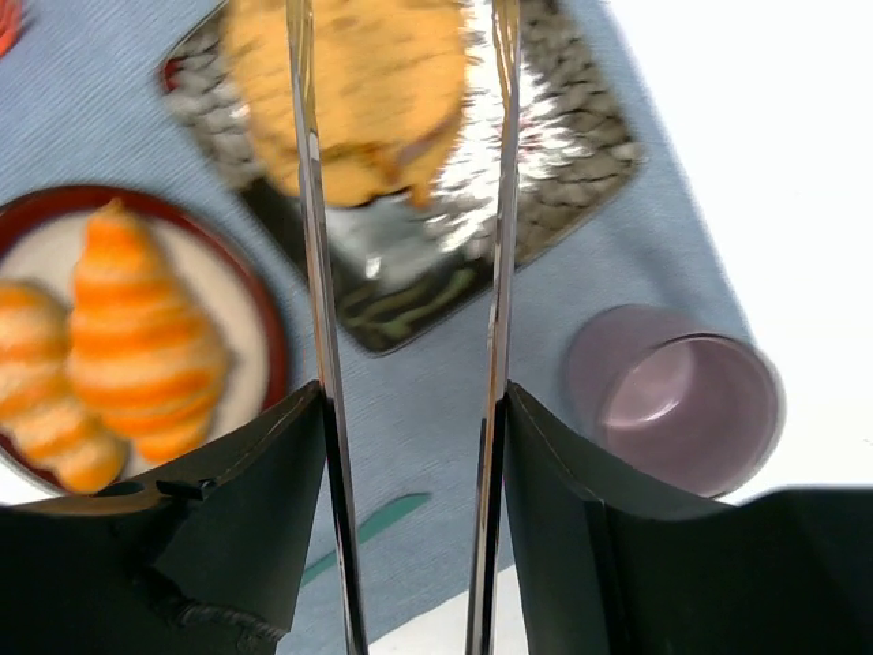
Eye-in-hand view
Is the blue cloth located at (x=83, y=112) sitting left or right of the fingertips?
Left.

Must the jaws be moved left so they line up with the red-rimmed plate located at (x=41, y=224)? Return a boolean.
True

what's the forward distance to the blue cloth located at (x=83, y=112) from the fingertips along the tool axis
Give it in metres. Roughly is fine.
0.20 m.

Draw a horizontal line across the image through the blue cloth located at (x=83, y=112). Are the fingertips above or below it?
Below.

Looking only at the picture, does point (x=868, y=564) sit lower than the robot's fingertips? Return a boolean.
True.

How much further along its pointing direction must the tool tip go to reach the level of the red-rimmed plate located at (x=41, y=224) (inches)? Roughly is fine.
6 in.

